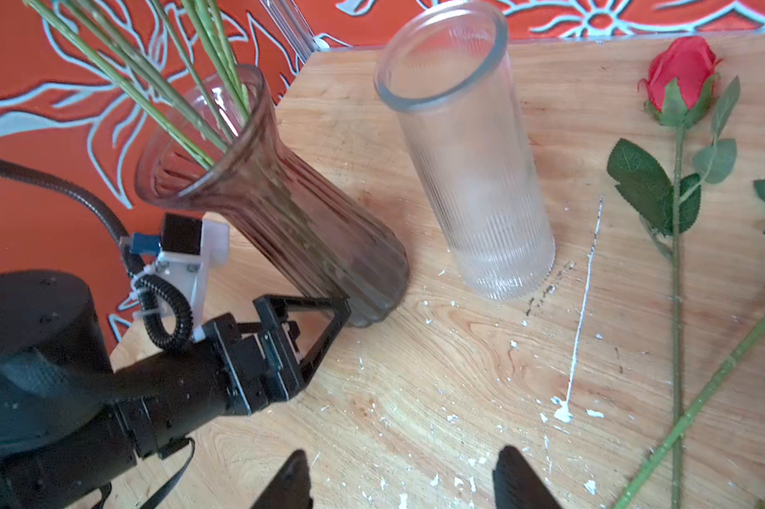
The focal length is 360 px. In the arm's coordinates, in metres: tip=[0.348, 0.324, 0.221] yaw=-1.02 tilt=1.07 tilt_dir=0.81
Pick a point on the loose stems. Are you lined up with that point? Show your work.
Loose stems: at (675, 338)
Spot straight below the gripper: (524, 481)
Gap right in the picture ~ 0.118 m
Gap up in the picture ~ 0.079 m
Picture right, in the arm's axes = (cos(yaw), sin(yaw)) = (cos(-1.02), sin(-1.02)) = (0.523, -0.852)
Picture up, in the arm's axes = (-sin(yaw), cos(yaw)) = (0.852, 0.523)
Move = gap right * picture right + gap up * picture up = 0.118 * (0.523, -0.852) + 0.079 * (0.852, 0.523) = (0.129, -0.059) m
Goal = tip + move = (0.348, 0.324) + (0.129, -0.059) = (0.477, 0.265) m
Length of the move = sqrt(0.129**2 + (-0.059)**2) = 0.142 m
Lined up (within 0.02 m)? 0.142 >= 0.02, so no
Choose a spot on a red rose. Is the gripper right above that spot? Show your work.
Red rose: at (682, 72)
Spot straight below the gripper: (524, 481)
Gap right in the picture ~ 0.179 m
Gap up in the picture ~ 0.262 m
Picture right, in the arm's axes = (cos(yaw), sin(yaw)) = (cos(-1.02), sin(-1.02)) = (0.523, -0.852)
Picture up, in the arm's axes = (-sin(yaw), cos(yaw)) = (0.852, 0.523)
Move = gap right * picture right + gap up * picture up = 0.179 * (0.523, -0.852) + 0.262 * (0.852, 0.523) = (0.317, -0.015) m
Goal = tip + move = (0.348, 0.324) + (0.317, -0.015) = (0.665, 0.309) m
Length of the move = sqrt(0.317**2 + (-0.015)**2) = 0.317 m
Lined up (within 0.02 m)? 0.317 >= 0.02, so no
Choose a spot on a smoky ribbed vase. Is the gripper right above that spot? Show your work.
Smoky ribbed vase: at (292, 217)
Spot straight below the gripper: (524, 481)
Gap right in the picture ~ -0.114 m
Gap up in the picture ~ 0.156 m
Picture right, in the arm's axes = (cos(yaw), sin(yaw)) = (cos(-1.02), sin(-1.02)) = (0.523, -0.852)
Picture up, in the arm's axes = (-sin(yaw), cos(yaw)) = (0.852, 0.523)
Move = gap right * picture right + gap up * picture up = -0.114 * (0.523, -0.852) + 0.156 * (0.852, 0.523) = (0.073, 0.179) m
Goal = tip + move = (0.348, 0.324) + (0.073, 0.179) = (0.421, 0.503) m
Length of the move = sqrt(0.073**2 + 0.179**2) = 0.193 m
Lined up (within 0.02 m)? 0.193 >= 0.02, so no
